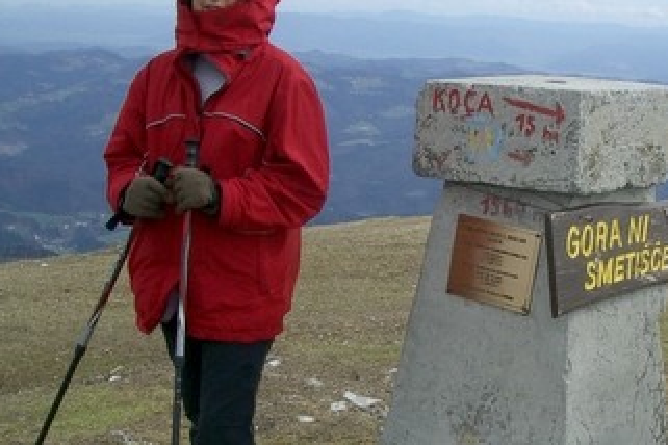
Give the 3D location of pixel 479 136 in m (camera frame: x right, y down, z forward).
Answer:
(0.72, -0.43, 5.44)

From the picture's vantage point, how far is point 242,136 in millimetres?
5317

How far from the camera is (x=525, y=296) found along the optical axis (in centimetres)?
537

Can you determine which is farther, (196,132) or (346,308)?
(346,308)

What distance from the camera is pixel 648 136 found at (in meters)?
5.44

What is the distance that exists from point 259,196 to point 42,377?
793 centimetres

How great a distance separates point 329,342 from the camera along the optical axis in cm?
1253

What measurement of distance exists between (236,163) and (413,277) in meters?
12.6

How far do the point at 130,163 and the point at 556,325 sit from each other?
2.32m

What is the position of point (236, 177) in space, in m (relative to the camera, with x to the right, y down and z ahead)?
(-0.45, -0.21, 5.25)

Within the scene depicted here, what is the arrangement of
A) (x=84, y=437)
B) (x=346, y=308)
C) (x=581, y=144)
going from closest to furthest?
1. (x=581, y=144)
2. (x=84, y=437)
3. (x=346, y=308)

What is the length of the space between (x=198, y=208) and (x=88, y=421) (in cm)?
458

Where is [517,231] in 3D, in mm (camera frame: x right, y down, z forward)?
(903, 45, 5395)

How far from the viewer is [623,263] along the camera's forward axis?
5.49 m

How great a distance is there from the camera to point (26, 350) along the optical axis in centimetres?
1354

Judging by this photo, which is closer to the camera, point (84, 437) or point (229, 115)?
point (229, 115)

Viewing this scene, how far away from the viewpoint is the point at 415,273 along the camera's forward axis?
1839cm

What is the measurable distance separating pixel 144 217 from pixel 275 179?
25.2 inches

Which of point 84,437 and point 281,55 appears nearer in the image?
point 281,55

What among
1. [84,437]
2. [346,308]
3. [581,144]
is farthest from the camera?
[346,308]

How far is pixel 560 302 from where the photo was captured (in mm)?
5177

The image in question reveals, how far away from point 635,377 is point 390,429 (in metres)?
1.37

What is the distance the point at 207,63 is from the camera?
5459 millimetres
